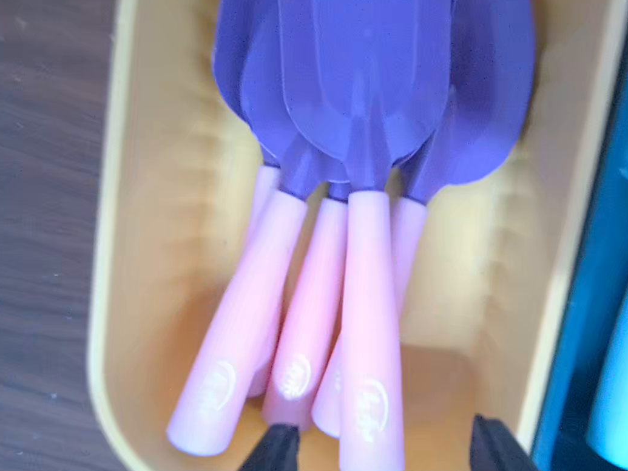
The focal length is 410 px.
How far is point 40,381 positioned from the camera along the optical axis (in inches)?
9.67

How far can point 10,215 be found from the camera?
23.9 cm

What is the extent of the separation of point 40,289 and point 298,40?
18.7 centimetres

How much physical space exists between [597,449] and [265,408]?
149mm

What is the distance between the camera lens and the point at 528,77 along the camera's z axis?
16.1cm

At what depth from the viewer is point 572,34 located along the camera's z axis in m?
0.14

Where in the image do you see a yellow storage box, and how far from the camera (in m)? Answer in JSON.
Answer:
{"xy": [124, 163], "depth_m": 0.159}

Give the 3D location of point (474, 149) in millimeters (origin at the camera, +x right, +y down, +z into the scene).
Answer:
(70, -35, 167)

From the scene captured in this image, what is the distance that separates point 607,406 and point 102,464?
0.26 meters

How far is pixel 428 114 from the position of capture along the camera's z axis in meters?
0.16

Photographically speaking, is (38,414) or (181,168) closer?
(181,168)

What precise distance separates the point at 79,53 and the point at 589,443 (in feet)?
1.01

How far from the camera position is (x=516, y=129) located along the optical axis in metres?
0.17

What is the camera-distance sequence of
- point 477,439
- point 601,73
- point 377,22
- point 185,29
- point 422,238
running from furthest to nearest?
point 422,238
point 185,29
point 377,22
point 601,73
point 477,439

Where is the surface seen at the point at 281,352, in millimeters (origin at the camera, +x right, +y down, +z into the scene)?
(-13, 49, 191)

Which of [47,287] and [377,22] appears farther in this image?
[47,287]

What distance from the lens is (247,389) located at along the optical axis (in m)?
0.19

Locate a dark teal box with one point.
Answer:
(590, 289)

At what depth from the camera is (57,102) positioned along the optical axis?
0.23m
